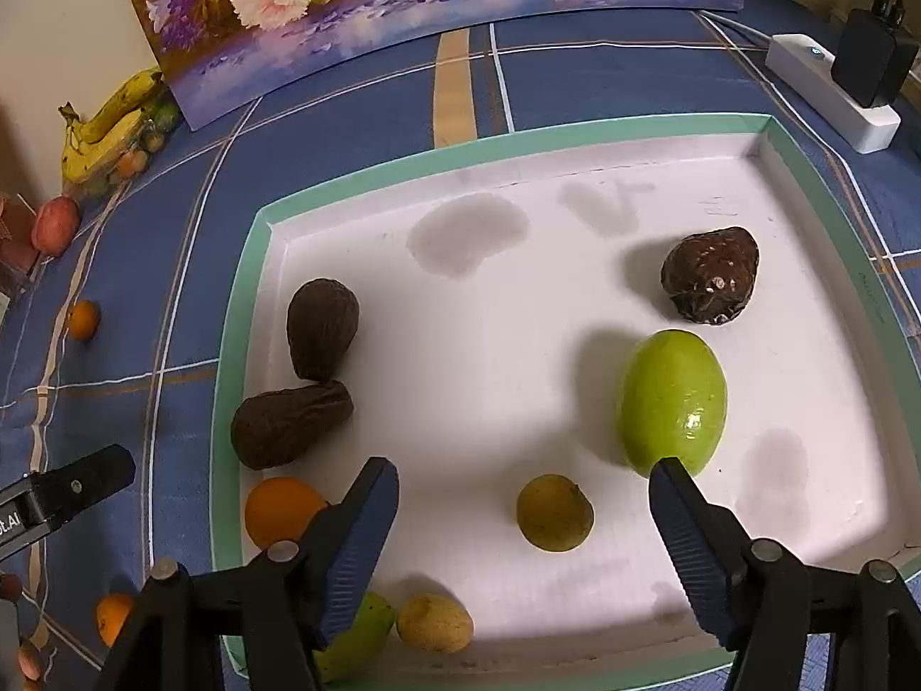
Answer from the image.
> How wide does the hand have to open to take the small olive fruit at 555,513, in cm? Number only.
2.4
> Okay, the power strip at 831,91 versus the large green fruit at 672,402: which one's closer to the camera?
large green fruit
> Taking depth into account, what's the distance between the small olive fruit at 555,513 and the large green fruit at 672,402, in cm? Number only.
5.0
> i need the depth for the small olive fruit at 555,513
(in cm) Number only.
13.1
